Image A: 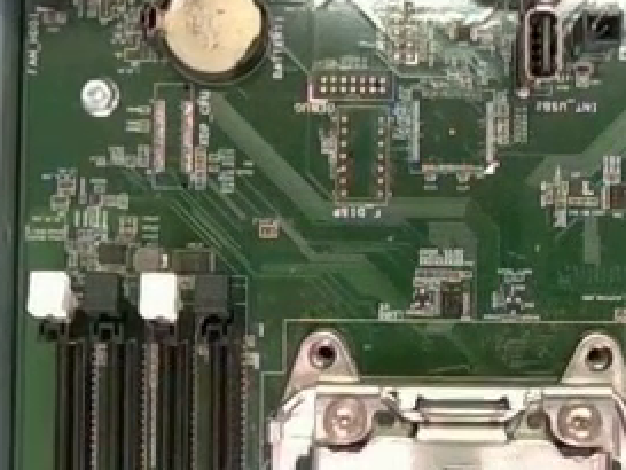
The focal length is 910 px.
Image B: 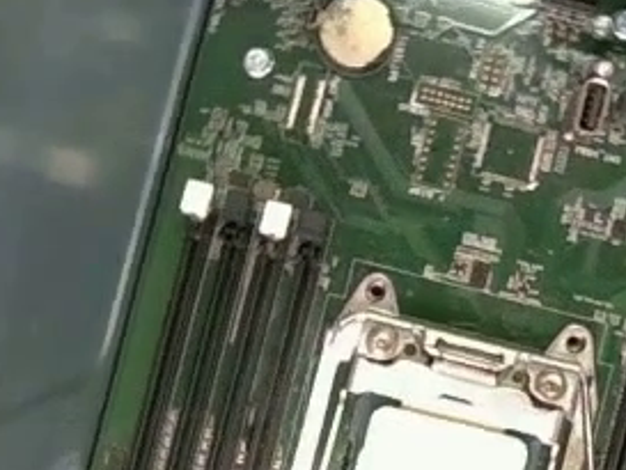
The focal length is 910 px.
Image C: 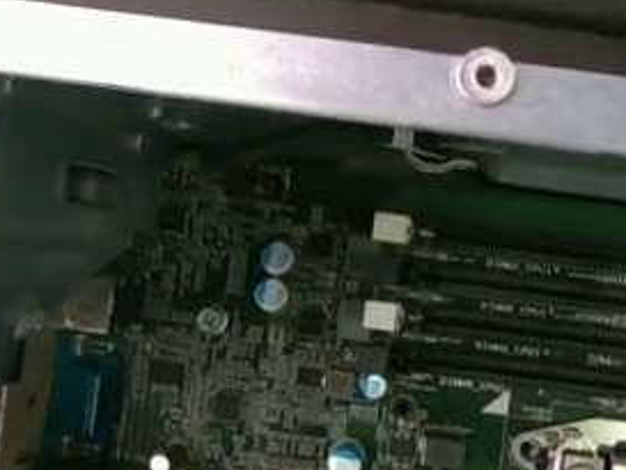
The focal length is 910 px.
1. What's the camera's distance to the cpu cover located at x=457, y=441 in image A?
17.6 centimeters
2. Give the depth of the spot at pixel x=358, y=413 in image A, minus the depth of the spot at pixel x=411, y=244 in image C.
-3.6 centimeters
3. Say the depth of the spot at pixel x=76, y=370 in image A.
18.7 centimeters
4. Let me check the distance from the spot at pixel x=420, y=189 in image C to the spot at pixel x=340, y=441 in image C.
6.4 centimeters
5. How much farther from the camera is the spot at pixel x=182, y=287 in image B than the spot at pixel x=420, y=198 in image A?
6.1 centimeters
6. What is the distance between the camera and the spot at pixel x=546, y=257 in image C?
21.9 centimeters
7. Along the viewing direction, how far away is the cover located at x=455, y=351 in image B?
23.8 centimeters
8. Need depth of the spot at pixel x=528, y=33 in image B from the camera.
24.4 centimeters
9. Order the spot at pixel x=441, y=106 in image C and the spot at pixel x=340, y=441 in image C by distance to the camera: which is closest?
the spot at pixel x=441, y=106 in image C
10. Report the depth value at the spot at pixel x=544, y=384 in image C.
21.9 centimeters
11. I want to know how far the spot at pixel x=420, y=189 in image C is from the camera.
22.2 centimeters
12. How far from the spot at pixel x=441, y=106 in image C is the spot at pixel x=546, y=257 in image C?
15.2 centimeters
